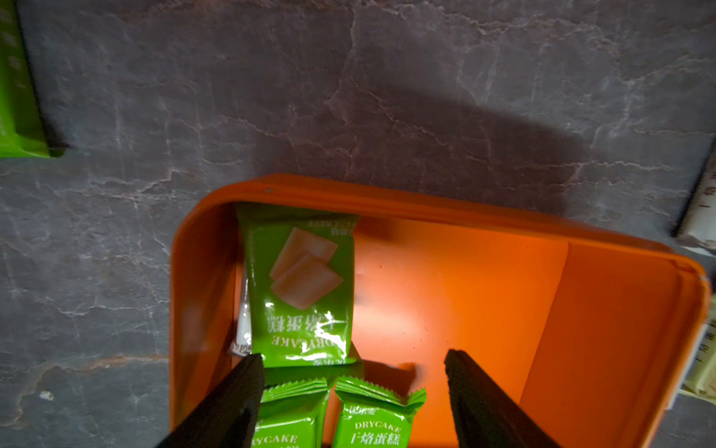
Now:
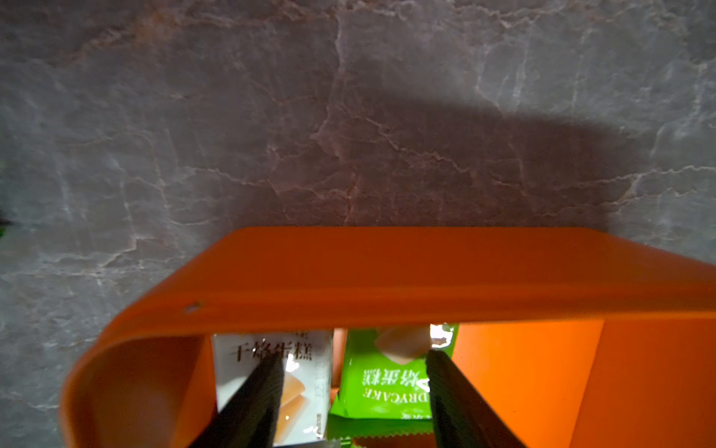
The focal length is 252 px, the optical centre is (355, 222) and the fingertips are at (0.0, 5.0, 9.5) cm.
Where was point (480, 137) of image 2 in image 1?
[458, 119]
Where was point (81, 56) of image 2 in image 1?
[148, 16]
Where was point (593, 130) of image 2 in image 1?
[546, 123]
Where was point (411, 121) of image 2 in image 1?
[404, 99]
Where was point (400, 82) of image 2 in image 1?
[398, 67]
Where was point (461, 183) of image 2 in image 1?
[441, 154]
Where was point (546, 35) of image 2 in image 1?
[513, 44]
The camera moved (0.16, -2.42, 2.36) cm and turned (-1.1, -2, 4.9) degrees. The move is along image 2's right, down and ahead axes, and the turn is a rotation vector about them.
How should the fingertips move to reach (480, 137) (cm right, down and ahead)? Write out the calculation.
Same point in image 1: (458, 119)
Lens distortion: small
Corrected for the turn = (458, 119) rotated by (1.1, 2, -4.9) degrees = (460, 103)
Parallax in y = 103 - 137 = -34 px
Pixels from centre = 103 - 222 = -119 px
Depth = (focal length * move down - pixels from centre * move ahead) / parallax = (252 * (-2.42) - (-119) * 2.36) / (-34) = (-609.84 - (-280.84)) / (-34) = -329 / (-34) = 9.7 cm
Right of the camera ~ 4.8 cm
Down from the camera ~ -3.0 cm
Offset = (right, down, depth) - fingertips = (4.8, -3.0, 9.7) - (0.0, 5.0, 9.5) = (4.8, -8.0, 0.2) cm
Would the fingertips close on that exact spot? no
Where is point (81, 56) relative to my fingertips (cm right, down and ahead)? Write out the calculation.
Same point in image 1: (148, 16)
Lens distortion: small
Corrected for the turn = (148, 16) rotated by (1.1, 2, -4.9) degrees = (143, 32)
Parallax in x = 143 - 81 = 62 px
Pixels from centre = 143 - 355 = -212 px
Depth = (focal length * move right - pixels from centre * move ahead) / parallax = (252 * 0.16 - (-212) * 2.36) / 62 = (40.32 - (-500.32)) / 62 = 540.64 / 62 = 8.7 cm
Right of the camera ~ -9.6 cm
Down from the camera ~ -5.4 cm
Offset = (right, down, depth) - fingertips = (-9.6, -5.4, 8.7) - (0.0, 5.0, 9.5) = (-9.6, -10.4, -0.8) cm
Would the fingertips close on that exact spot? no
